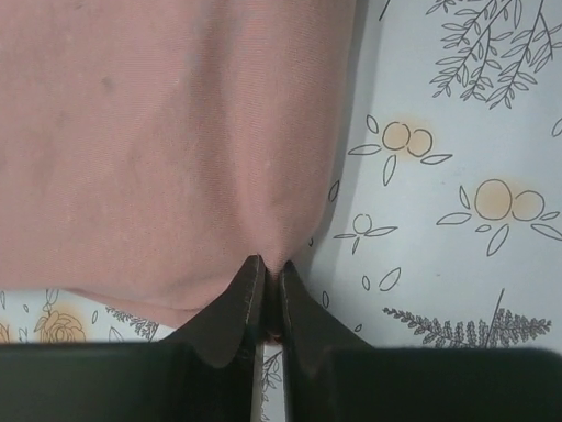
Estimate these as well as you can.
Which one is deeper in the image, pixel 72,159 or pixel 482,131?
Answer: pixel 72,159
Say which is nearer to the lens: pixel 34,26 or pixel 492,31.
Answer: pixel 492,31
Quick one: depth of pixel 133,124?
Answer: roughly 15.6 centimeters
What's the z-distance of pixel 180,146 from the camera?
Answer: roughly 14.9 centimeters
